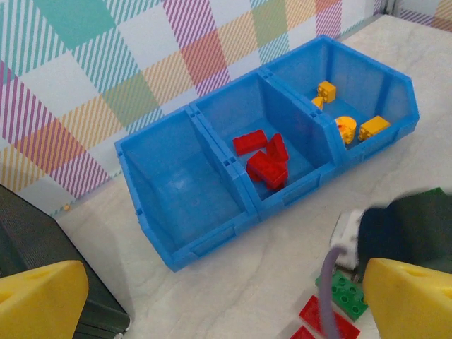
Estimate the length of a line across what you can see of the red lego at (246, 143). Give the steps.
Actual size ≈ 6.4 cm
Opposite edges: (234, 148), (265, 136)
Apparent size = √((265 - 234)² + (148 - 136)²) = 33 px
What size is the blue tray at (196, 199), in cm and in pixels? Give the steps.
Actual size ≈ 45.7 cm
Opposite edges: (136, 211), (398, 72)
Apparent size = √((398 - 136)² + (211 - 72)²) = 297 px
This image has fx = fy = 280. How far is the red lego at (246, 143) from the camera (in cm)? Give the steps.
Distance = focal length · actual size / apparent size = 280 · 6.4 / 33 = 54.3 cm
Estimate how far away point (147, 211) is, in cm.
41.5
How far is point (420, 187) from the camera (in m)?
0.43
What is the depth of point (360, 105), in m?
0.53
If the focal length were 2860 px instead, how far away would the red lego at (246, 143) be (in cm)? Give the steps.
Distance = focal length · actual size / apparent size = 2860 · 6.4 / 33 = 554.7 cm
